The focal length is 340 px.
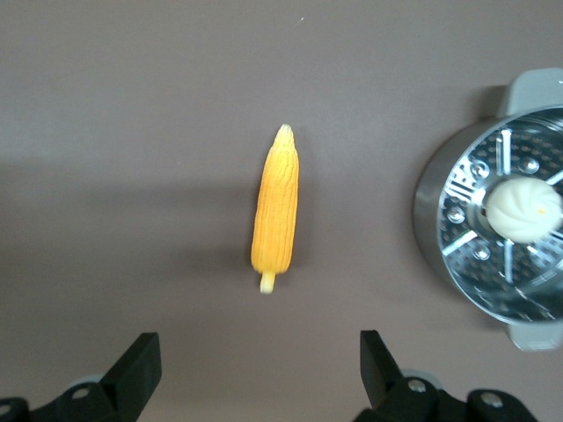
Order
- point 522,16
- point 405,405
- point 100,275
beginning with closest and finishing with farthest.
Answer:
1. point 405,405
2. point 522,16
3. point 100,275

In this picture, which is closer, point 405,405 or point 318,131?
point 405,405

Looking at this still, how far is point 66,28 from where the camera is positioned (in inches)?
16.18

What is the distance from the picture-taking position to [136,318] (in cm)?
46.9

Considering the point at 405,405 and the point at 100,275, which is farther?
the point at 100,275

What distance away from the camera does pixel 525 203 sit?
38.5cm

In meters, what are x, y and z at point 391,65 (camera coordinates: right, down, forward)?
(0.129, -0.176, 0.405)

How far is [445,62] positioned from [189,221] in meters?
0.371

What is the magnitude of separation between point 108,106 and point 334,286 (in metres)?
0.370

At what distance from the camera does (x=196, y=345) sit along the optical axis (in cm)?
47.3

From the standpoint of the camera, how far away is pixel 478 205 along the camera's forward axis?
420 mm

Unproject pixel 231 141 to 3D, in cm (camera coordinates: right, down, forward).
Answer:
(-6.5, -8.8, 42.7)

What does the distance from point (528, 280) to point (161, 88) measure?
0.523 meters

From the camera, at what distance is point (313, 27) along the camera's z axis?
40.1 centimetres

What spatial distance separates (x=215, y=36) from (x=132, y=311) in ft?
1.234

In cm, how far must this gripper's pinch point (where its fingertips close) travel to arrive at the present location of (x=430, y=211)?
28.2

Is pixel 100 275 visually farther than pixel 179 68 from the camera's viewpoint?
Yes

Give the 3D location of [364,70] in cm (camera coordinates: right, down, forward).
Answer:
(9.7, -17.0, 40.7)

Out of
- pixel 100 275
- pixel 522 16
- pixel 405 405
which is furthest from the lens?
pixel 100 275

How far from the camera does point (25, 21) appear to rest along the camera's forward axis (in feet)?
1.350

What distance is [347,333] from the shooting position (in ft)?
1.521

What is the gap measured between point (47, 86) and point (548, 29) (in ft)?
1.988

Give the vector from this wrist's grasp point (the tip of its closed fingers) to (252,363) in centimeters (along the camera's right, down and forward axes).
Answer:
(-3.2, 15.2, 31.1)

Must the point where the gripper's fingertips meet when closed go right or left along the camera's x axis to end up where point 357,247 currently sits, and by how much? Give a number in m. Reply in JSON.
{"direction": "right", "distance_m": 0.107}

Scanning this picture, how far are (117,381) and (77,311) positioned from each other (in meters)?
0.434

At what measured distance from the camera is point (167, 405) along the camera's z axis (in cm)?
48.9

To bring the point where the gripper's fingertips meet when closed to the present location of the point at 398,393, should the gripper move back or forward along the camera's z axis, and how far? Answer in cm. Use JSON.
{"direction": "back", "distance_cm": 6.2}
